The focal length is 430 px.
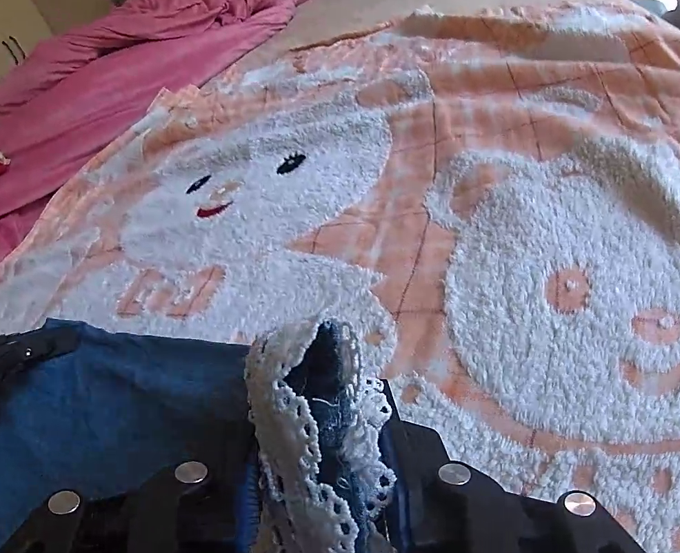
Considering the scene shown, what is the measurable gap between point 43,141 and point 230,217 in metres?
0.609

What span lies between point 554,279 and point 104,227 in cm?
46.5

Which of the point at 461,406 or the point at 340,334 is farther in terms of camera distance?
the point at 461,406

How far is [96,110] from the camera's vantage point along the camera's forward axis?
69.4cm

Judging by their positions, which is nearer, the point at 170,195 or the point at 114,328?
the point at 114,328

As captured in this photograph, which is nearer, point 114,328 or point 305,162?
point 114,328

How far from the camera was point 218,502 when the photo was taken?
70mm

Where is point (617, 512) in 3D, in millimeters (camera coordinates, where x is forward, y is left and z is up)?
(107, -99, -81)

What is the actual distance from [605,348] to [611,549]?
118 mm

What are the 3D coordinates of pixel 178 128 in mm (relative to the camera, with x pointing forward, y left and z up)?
(550, 229, 213)

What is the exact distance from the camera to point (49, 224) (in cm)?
61.9

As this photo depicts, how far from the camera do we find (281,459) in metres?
0.081

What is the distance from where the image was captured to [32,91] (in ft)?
2.169

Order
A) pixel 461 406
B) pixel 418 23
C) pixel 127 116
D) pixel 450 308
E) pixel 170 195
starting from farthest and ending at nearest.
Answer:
pixel 127 116 > pixel 418 23 > pixel 170 195 > pixel 450 308 > pixel 461 406

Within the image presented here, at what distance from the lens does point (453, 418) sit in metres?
0.159

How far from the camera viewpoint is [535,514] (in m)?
0.068

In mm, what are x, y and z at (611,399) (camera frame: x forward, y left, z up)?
(138, -108, -48)

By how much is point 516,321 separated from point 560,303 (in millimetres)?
22

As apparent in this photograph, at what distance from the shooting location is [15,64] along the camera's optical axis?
190.4cm

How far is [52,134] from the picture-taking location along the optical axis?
64.9 centimetres

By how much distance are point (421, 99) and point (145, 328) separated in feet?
0.978

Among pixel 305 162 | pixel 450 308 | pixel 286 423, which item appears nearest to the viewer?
pixel 286 423

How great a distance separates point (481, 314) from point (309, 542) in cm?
13.7
